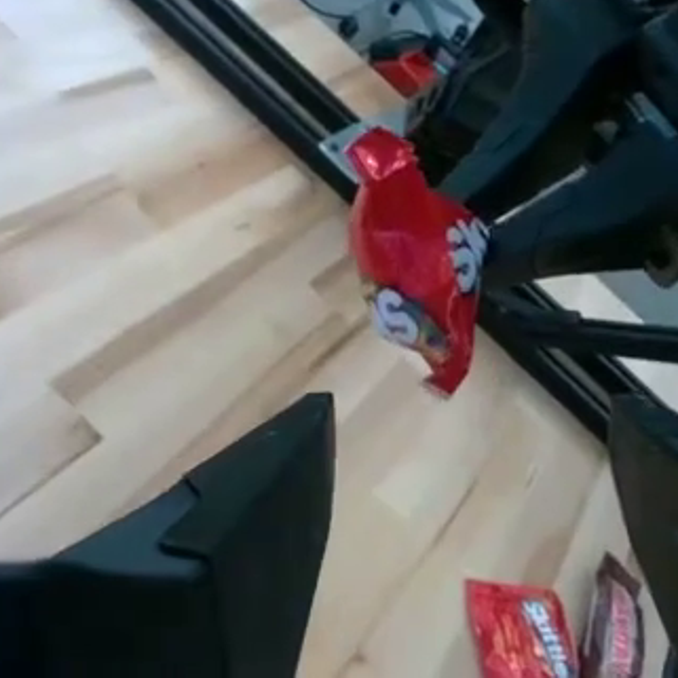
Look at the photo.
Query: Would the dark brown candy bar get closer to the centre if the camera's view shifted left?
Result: No.
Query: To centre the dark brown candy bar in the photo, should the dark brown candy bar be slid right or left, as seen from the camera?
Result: Left.
